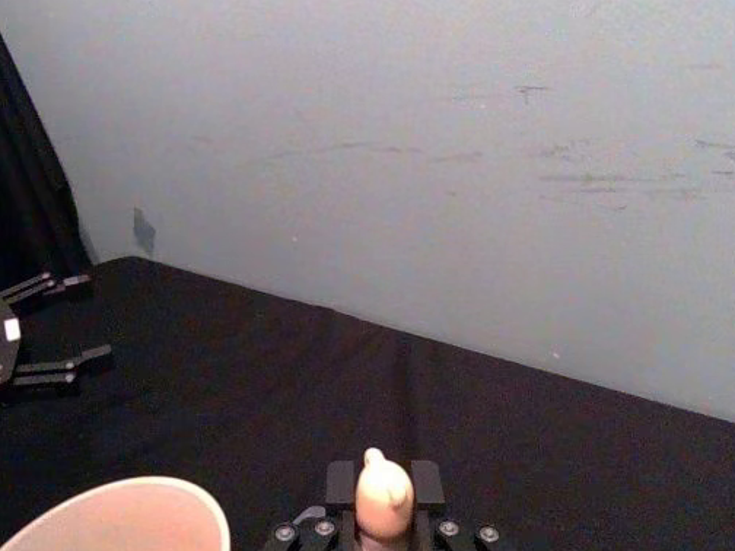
What's the 3D distance point <648, 185> to point <311, 410>? I need it in meters. Answer: 0.293
What's the 3D distance point <264, 534> to point <620, 292>? I need it in meters. Answer: 0.286
What's the 3D distance point <241, 24> to point <146, 330>? I need it in meters. Answer: 0.341
quick q: point <241, 24> farther from cam than point <146, 330>? Answer: no
Who's closer to the camera, point <481, 267> or point <264, 534>? Answer: point <264, 534>
Give me the range from the camera to point <648, 185>. I need it in meters. Answer: 0.358
